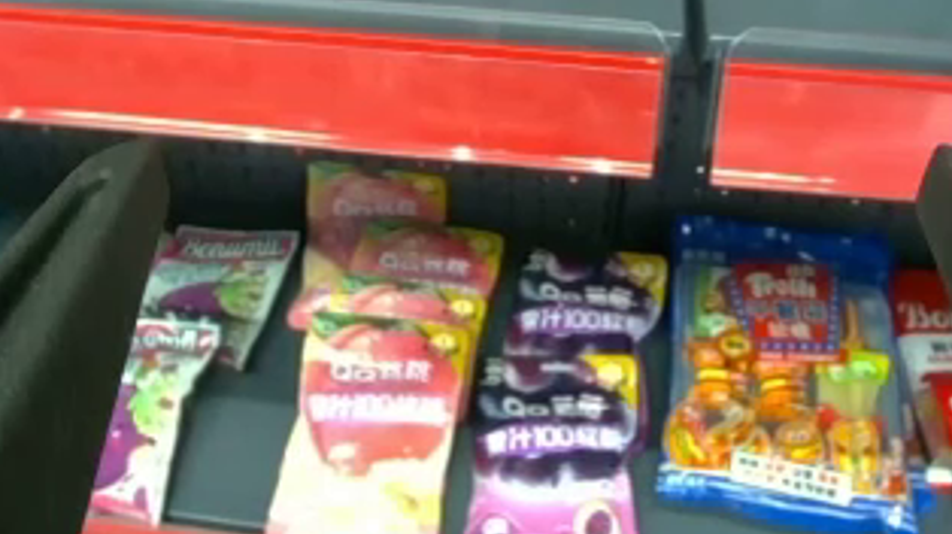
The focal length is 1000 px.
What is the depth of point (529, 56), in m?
0.33
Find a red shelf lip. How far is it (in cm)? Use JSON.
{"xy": [392, 95], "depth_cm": 33.7}
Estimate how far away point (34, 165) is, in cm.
86.7
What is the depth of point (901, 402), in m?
0.68
